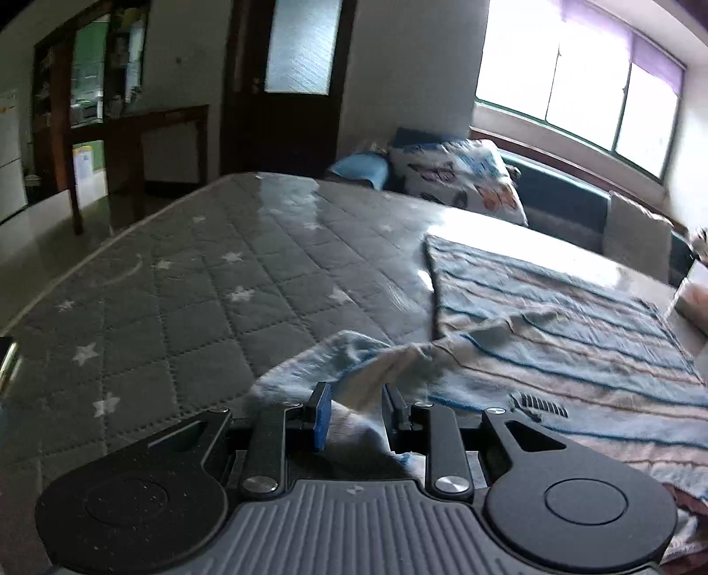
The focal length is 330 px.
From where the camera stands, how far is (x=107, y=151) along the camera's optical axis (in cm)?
203.1

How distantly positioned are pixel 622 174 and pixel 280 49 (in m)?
2.92

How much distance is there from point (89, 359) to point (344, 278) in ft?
0.80

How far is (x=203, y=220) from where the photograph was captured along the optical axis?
1.303ft

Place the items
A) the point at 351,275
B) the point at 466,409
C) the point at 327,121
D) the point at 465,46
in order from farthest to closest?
the point at 327,121 → the point at 465,46 → the point at 351,275 → the point at 466,409

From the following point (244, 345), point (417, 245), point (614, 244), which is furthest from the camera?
point (614, 244)

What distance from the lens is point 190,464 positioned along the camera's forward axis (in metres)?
0.06

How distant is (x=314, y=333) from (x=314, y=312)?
0.086 ft

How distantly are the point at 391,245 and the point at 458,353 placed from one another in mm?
205

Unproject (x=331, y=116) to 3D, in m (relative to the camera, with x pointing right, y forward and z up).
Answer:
(-0.159, 1.827, 1.233)

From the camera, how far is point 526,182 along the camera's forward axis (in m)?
1.60

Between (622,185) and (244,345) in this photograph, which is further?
(622,185)

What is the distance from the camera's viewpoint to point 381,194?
1.884ft

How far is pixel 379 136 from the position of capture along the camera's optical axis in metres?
1.79

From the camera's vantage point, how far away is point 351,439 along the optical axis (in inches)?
6.22

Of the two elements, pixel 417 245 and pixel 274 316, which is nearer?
pixel 274 316

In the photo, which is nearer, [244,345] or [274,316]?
[244,345]

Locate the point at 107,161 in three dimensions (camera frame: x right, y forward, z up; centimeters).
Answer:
(-223.5, 209.5, 133.5)

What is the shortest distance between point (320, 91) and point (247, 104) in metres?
0.55

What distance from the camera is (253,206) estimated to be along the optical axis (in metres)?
0.45

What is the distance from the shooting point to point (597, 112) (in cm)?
182.1

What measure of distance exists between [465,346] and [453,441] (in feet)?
0.56

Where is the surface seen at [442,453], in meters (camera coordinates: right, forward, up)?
(0.021, 0.073, -0.035)
